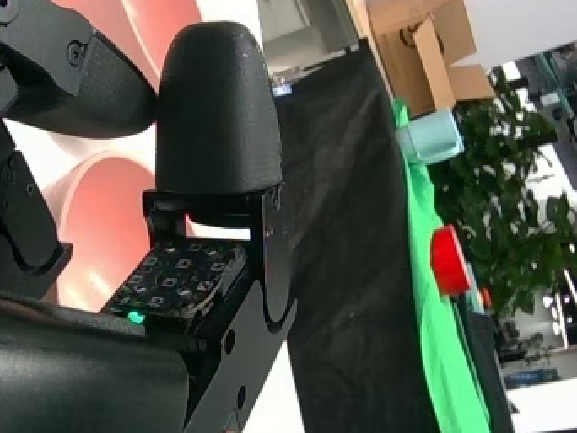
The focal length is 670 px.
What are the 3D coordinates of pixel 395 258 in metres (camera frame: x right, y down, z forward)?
(0.142, 0.057, 0.932)

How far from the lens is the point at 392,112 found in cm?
111.3

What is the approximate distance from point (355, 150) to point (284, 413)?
2.002 ft

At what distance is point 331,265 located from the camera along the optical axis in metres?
0.962

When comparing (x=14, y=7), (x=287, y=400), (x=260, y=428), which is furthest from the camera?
(x=287, y=400)

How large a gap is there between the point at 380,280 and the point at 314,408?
0.193 meters

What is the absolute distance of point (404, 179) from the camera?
1.006m

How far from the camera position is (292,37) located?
214.7cm

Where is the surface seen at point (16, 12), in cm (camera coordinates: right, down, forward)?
(-3.7, -2.8, 8.6)

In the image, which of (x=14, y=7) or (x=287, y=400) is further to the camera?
(x=287, y=400)

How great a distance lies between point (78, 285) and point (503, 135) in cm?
412.1

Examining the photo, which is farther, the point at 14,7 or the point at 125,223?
the point at 125,223

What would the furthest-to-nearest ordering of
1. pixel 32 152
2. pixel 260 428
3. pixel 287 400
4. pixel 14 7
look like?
pixel 287 400
pixel 260 428
pixel 32 152
pixel 14 7

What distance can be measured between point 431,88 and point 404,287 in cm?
151.7

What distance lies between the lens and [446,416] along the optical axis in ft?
2.639

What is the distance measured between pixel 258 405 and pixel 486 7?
2300 millimetres

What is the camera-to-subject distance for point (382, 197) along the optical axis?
991mm

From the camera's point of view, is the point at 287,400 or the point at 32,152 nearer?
the point at 32,152

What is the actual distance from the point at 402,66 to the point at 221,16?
166.8 centimetres

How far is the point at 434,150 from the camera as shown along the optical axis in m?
1.077

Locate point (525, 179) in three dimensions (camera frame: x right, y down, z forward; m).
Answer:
(1.335, -0.215, 3.982)

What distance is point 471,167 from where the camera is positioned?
3995 mm

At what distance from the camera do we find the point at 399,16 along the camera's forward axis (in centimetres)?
225.2
